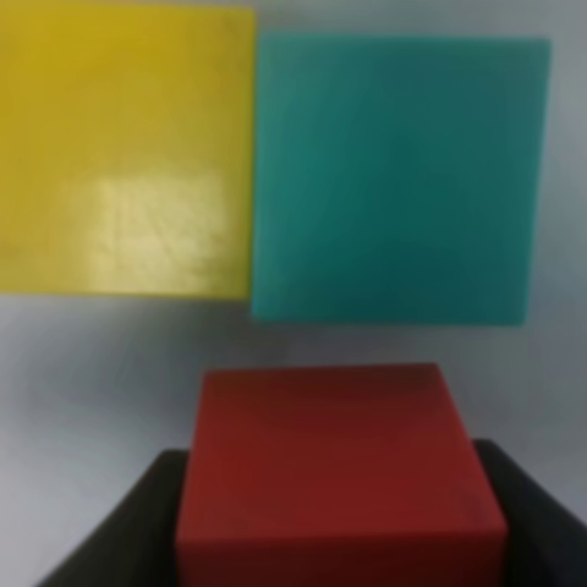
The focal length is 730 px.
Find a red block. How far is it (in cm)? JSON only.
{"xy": [335, 477], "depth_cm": 9.9}
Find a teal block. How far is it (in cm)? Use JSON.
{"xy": [398, 143], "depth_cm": 9.6}
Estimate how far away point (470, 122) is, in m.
0.10
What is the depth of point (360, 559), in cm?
9.1
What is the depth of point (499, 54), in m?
0.09
